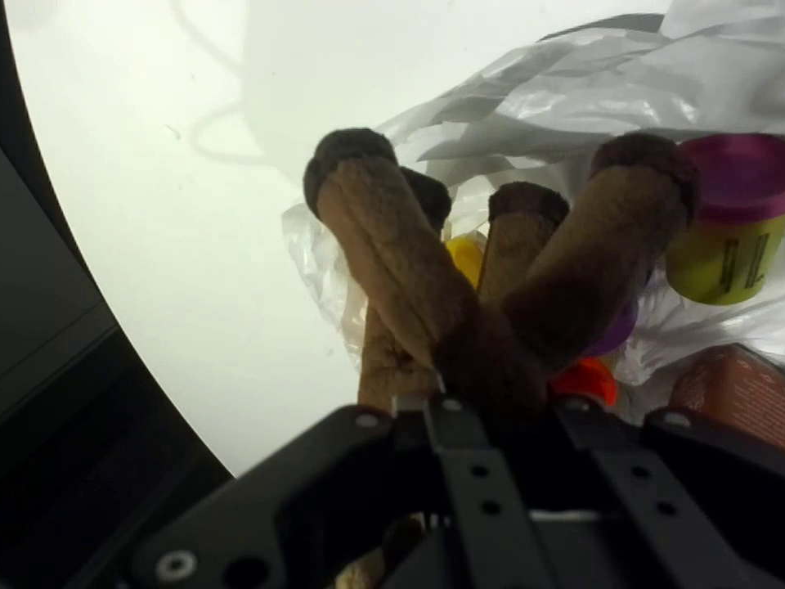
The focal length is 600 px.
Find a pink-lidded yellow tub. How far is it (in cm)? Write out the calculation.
Location: (732, 237)
Edge pixels: (729, 305), (750, 133)
Size in pixels = sqrt((750 - 729)^2 + (305 - 133)^2) = 173 px
Physical size ≈ 6.9 cm
Depth = focal length * physical size / size in pixels = 600 * 6.9 / 173 = 23.9 cm
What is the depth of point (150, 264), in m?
0.543
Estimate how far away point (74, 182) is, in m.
0.521
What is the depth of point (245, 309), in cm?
50.4
